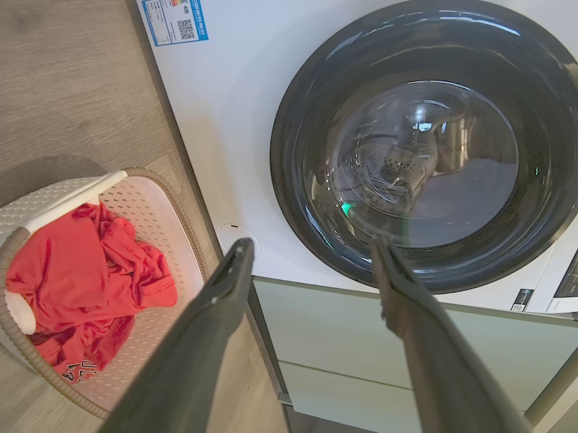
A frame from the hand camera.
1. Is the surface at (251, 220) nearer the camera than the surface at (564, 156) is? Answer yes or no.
no
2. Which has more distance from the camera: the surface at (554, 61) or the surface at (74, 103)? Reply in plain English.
the surface at (74, 103)
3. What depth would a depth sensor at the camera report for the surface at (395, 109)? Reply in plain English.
Roughly 0.437 metres.
